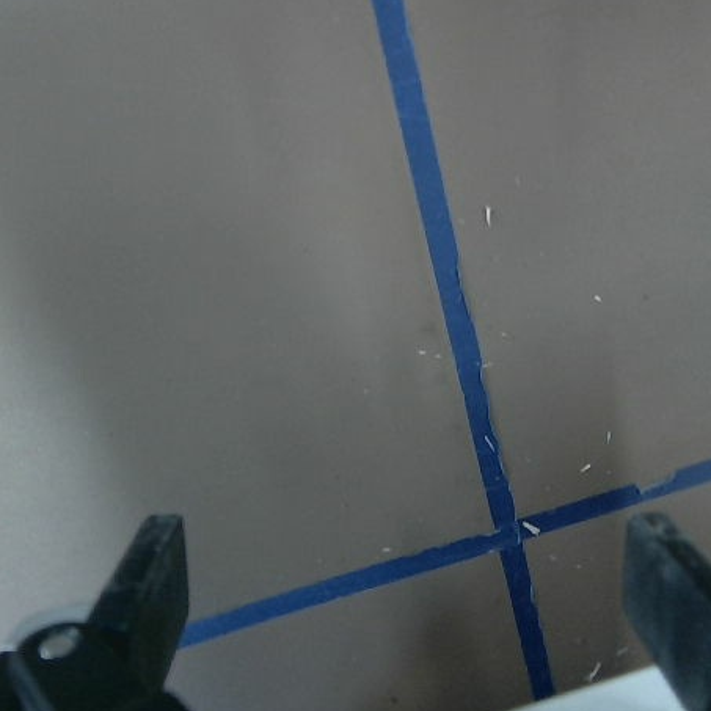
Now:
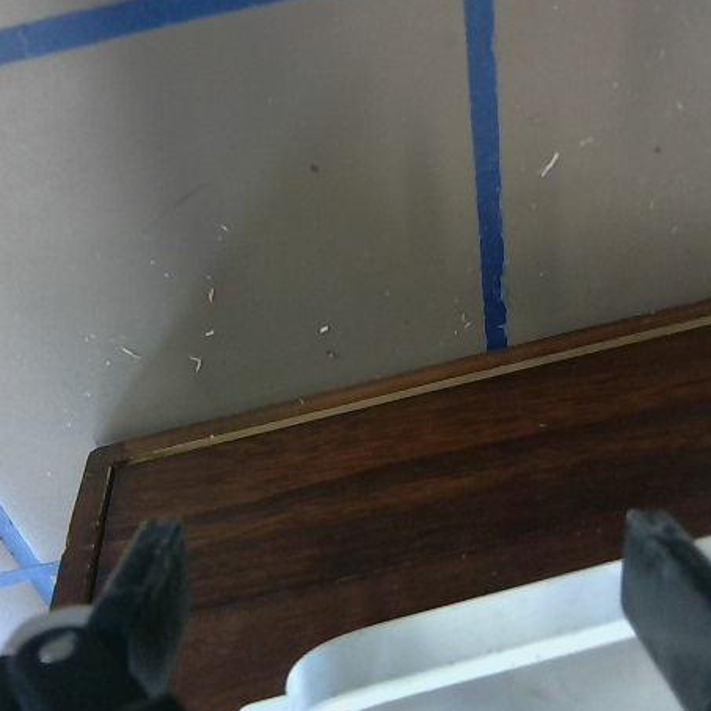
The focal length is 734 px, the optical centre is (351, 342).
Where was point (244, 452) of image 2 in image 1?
out of view
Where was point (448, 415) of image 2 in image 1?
out of view
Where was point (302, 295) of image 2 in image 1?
out of view
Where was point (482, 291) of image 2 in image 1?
out of view
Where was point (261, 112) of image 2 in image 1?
[348, 668]
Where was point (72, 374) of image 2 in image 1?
out of view
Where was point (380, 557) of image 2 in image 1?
out of view
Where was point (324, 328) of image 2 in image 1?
out of view
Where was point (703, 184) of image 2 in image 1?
out of view
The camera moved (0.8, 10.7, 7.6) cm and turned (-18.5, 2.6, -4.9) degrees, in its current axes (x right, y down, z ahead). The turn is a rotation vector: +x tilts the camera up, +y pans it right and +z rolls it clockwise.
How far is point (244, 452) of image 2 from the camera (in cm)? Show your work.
Same point in image 1: out of view, so can't triangulate
Estimated depth ≈ 29.6 cm
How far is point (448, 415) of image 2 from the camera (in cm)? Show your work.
Same point in image 1: out of view, so can't triangulate
Estimated depth ≈ 29.2 cm
